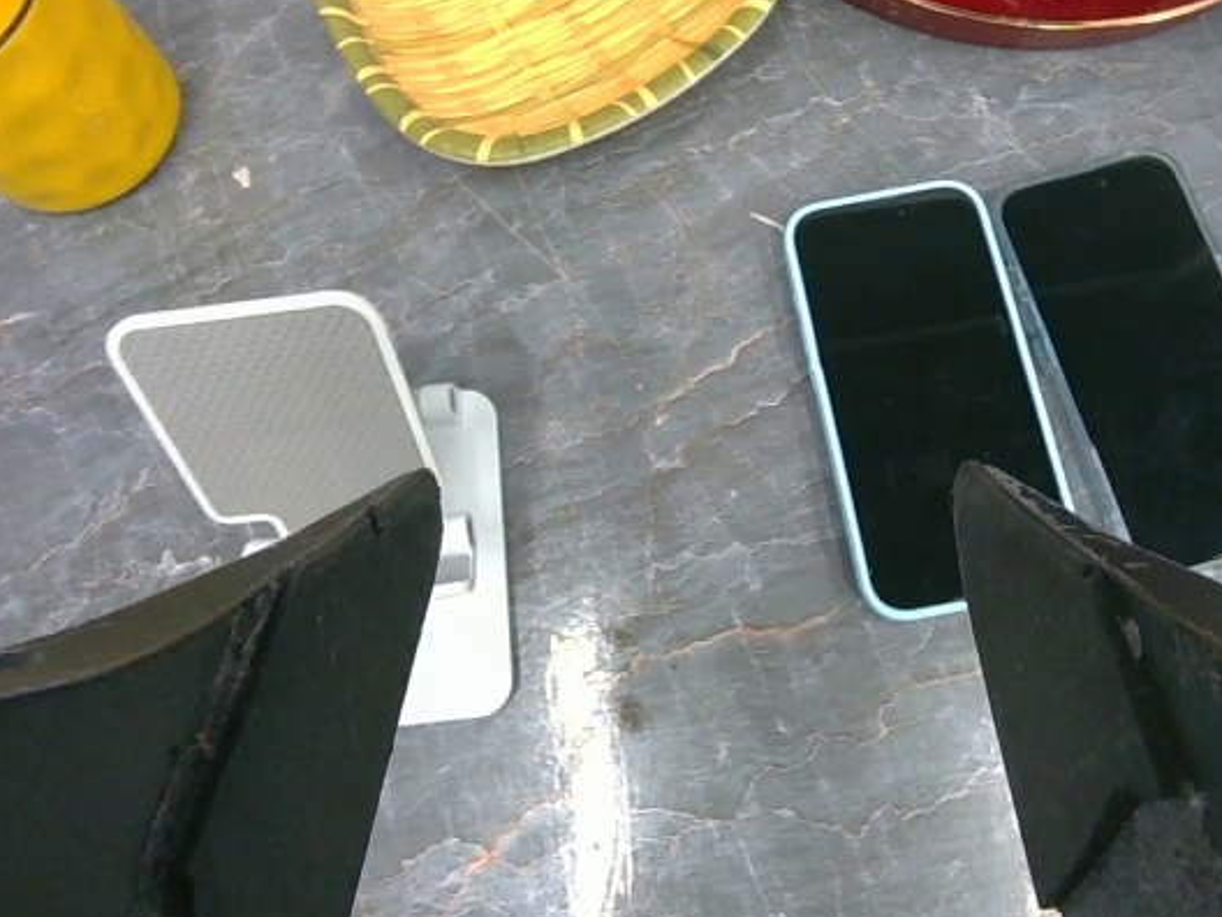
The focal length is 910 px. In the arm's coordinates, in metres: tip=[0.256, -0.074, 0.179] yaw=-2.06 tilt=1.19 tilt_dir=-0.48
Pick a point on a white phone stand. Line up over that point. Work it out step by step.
White phone stand: at (281, 404)
Going straight down, the gripper lands at: (713, 582)
Offset right in the image ≈ -0.105 m
Offset up in the image ≈ 0.035 m
Image right, in the arm's axes = (cos(yaw), sin(yaw)) = (cos(-2.06), sin(-2.06)) = (-0.470, -0.883)
Image up, in the arm's axes = (-sin(yaw), cos(yaw)) = (0.883, -0.470)
Move = offset right × image right + offset up × image up = -0.105 × (-0.470, -0.883) + 0.035 × (0.883, -0.470) = (0.080, 0.076) m
Target = tip + move = (0.256, -0.074) + (0.080, 0.076) = (0.336, 0.002) m
Length of the move = √(0.080² + 0.076²) = 0.110 m
Lined up already (within 0.02 m)? 0.110 ≥ 0.02, so no
